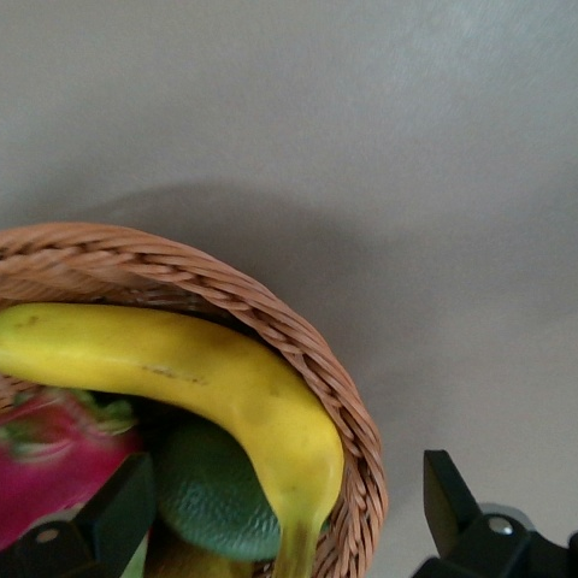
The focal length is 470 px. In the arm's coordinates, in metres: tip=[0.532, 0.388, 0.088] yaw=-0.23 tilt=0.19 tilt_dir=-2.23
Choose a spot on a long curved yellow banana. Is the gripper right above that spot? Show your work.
Long curved yellow banana: pixel (192, 378)
Spot straight below the gripper: (290, 453)
Offset right in the picture ≈ -0.038 m
Offset up in the picture ≈ 0.022 m
Picture right, in the arm's axes = (cos(yaw), sin(yaw)) = (cos(-0.23), sin(-0.23)) = (0.974, -0.228)
Picture up, in the arm's axes = (-sin(yaw), cos(yaw)) = (0.228, 0.974)
Move = offset right · picture right + offset up · picture up = -0.038 · (0.974, -0.228) + 0.022 · (0.228, 0.974) = (-0.032, 0.030) m
Goal = tip + move = (0.532, 0.388) + (-0.032, 0.030) = (0.500, 0.418) m
Distance to move = √((-0.032)² + 0.030²) = 0.044 m
Lined up (within 0.02 m)? 0.044 ≥ 0.02, so no
